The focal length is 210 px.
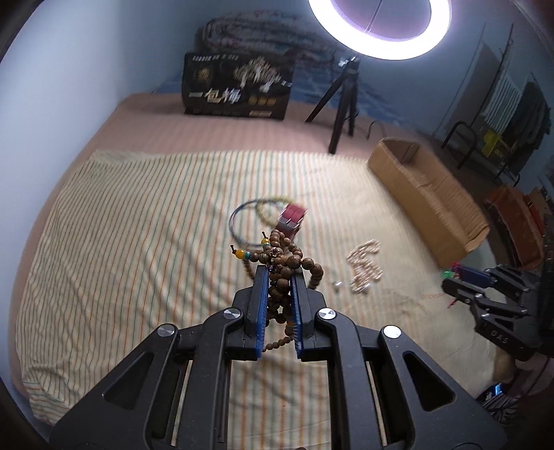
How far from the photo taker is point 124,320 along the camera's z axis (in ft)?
0.54

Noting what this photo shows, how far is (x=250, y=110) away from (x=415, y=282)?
1.477 feet

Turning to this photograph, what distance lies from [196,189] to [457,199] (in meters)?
0.51

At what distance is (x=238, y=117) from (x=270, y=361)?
0.45 m

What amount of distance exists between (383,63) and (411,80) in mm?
325

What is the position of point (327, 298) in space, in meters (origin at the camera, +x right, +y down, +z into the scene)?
(0.056, 0.090, 0.222)

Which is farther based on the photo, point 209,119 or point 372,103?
point 372,103

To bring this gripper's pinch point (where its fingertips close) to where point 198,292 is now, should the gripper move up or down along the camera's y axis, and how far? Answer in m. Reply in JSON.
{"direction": "down", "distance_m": 0.042}

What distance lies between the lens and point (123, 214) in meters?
0.24

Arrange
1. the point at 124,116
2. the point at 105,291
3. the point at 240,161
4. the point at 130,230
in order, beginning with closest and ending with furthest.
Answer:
the point at 105,291
the point at 130,230
the point at 240,161
the point at 124,116

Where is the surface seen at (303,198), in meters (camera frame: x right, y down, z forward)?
(0.037, -0.029, 0.308)

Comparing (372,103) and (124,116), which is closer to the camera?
(124,116)

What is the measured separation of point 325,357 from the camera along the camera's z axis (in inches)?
2.64

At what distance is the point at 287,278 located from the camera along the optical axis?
110 millimetres

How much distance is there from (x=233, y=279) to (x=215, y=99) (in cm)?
37.4

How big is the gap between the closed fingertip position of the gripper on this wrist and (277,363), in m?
0.12

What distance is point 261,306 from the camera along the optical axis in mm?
86

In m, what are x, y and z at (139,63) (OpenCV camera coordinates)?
(-0.420, -0.472, 0.415)

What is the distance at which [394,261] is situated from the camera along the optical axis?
10.43 inches

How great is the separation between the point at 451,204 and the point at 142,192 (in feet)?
1.92

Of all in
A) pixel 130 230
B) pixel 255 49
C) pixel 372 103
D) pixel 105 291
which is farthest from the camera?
pixel 255 49

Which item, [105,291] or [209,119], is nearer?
[105,291]

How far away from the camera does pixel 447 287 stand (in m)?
0.16

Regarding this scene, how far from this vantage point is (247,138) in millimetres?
386

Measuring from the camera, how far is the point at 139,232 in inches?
8.95

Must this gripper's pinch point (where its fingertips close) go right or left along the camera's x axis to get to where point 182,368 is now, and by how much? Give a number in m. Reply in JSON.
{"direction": "left", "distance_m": 0.036}

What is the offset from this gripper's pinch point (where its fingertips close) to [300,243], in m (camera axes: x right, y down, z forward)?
(0.029, -0.004, 0.129)
